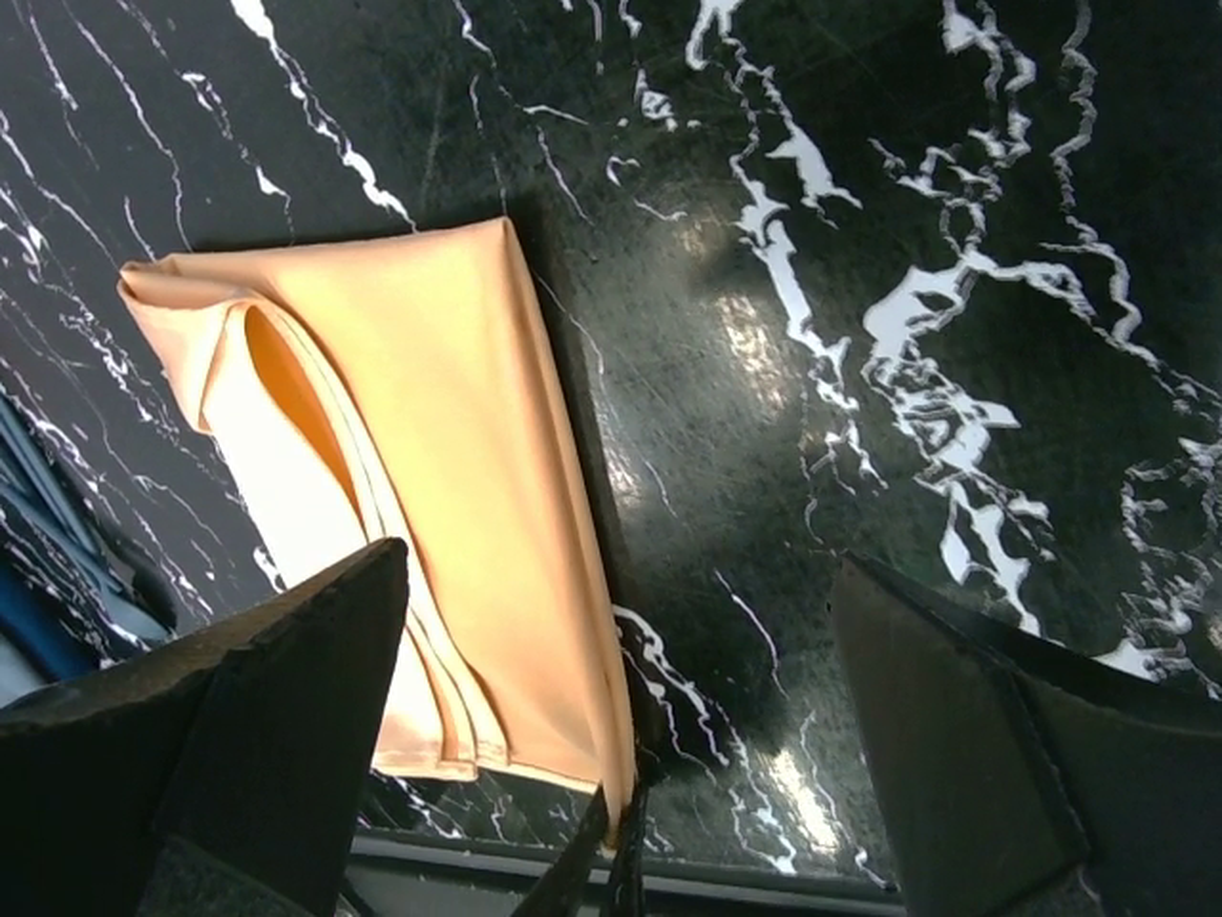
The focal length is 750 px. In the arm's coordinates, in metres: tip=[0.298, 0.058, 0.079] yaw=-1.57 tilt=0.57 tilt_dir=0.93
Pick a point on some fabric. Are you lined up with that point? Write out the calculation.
Fabric: at (371, 383)
Going straight down, the gripper lands at: (730, 416)
Error right in the image ~ -0.120 m
Error up in the image ~ -0.010 m (as if seen from straight overhead; perspective puts the point's pixel above the landing spot)
Image right, in the arm's axes = (cos(yaw), sin(yaw)) = (cos(-1.57), sin(-1.57)) = (0.001, -1.000)
Image up, in the arm's axes = (-sin(yaw), cos(yaw)) = (1.000, 0.001)
Move = error right * image right + error up * image up = -0.120 * (0.001, -1.000) + (-0.010) * (1.000, 0.001) = (-0.010, 0.120) m
New position = tip + move = (0.298, 0.058) + (-0.010, 0.120) = (0.288, 0.178) m
Distance to move = sqrt((-0.010)**2 + 0.120**2) = 0.120 m
Lined up (within 0.02 m)? 0.120 >= 0.02, so no
